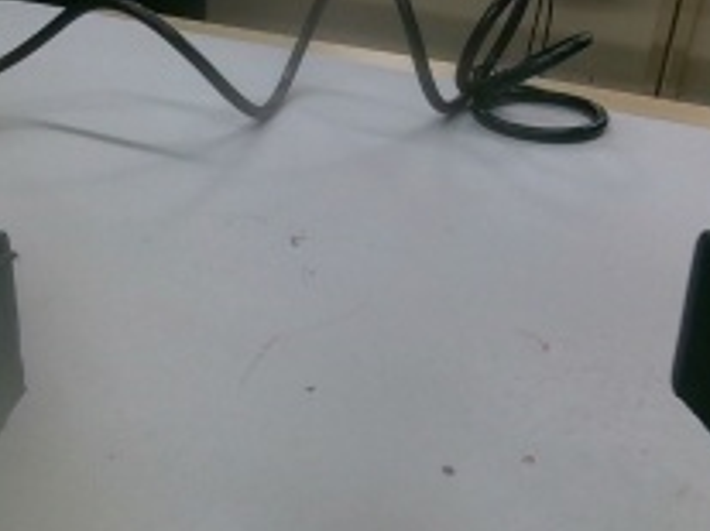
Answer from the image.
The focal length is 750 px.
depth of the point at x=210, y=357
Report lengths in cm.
~23.4 centimeters
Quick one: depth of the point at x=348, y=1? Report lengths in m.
~1.696 meters
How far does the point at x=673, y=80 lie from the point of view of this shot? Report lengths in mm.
~1461 millimeters
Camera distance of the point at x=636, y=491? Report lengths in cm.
~19.8 centimeters
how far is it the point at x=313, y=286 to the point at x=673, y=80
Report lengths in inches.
~54.7 inches
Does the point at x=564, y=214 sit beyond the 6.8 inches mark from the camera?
yep
